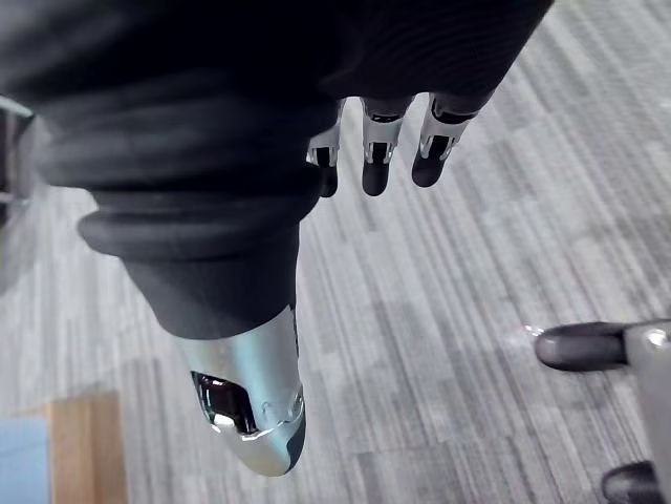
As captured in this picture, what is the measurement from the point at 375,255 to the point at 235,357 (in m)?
0.621

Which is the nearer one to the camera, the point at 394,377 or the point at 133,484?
the point at 394,377

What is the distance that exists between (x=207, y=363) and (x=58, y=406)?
122.4 cm

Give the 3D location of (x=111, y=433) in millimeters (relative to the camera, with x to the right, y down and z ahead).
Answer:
(-694, 544, 1022)

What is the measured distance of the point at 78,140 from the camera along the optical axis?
0.133 feet

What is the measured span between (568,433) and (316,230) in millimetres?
587

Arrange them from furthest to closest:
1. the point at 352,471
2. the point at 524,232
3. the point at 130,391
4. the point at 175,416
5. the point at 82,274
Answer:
the point at 82,274 → the point at 130,391 → the point at 175,416 → the point at 352,471 → the point at 524,232

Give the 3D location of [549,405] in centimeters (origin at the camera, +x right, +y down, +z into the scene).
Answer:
(35.0, 22.4, 50.3)

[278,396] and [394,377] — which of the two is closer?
[278,396]

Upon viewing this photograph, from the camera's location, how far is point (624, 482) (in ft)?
1.445

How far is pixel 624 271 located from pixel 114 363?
54.40 inches

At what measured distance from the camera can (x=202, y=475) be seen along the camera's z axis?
83.9 centimetres

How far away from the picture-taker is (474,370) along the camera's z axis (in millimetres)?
560

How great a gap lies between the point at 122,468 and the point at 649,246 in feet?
4.676

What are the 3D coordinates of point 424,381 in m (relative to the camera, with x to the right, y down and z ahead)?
(0.180, 0.220, 0.596)

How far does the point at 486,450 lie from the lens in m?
0.535

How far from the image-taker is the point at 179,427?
907mm

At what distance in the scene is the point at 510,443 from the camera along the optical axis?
522mm

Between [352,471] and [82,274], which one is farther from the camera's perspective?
[82,274]

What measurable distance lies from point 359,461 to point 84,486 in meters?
0.851

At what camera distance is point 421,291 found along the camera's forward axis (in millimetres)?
620

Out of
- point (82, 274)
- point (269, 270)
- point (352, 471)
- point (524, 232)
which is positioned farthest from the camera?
point (82, 274)

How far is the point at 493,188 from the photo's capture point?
1.934 ft
